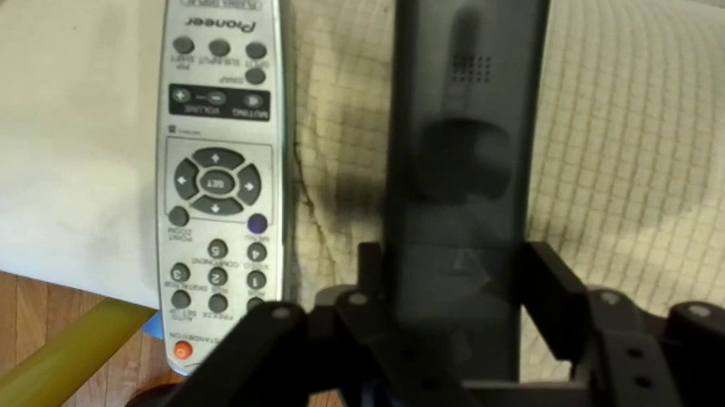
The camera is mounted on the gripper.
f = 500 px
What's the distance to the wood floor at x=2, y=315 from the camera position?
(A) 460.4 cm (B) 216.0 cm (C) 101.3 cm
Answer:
C
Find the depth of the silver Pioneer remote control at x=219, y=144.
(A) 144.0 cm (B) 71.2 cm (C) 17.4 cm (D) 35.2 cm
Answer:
C
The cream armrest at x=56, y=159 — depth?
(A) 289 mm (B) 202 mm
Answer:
B
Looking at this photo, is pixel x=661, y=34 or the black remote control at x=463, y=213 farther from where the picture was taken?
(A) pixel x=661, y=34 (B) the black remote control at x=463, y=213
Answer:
A
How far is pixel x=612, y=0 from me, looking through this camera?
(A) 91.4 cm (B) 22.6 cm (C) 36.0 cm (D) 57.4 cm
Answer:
B
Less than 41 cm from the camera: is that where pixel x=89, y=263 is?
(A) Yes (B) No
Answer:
A
